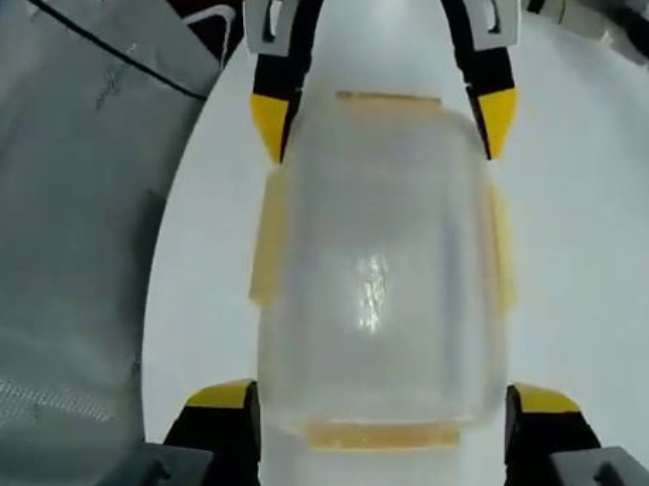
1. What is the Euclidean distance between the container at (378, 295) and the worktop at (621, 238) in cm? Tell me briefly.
Roughly 25.1 centimetres.
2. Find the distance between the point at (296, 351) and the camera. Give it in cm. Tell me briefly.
Close to 17.1 centimetres.
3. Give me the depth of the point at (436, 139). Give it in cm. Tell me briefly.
Roughly 20.1 centimetres from the viewpoint.
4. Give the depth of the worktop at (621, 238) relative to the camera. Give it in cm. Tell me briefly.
It's about 18.1 centimetres away.
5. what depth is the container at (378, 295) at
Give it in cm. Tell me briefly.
I'd say 17.6 centimetres.
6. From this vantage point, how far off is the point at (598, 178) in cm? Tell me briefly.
Estimated at 20.4 centimetres.
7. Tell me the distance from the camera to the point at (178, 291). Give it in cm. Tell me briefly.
Approximately 20.8 centimetres.
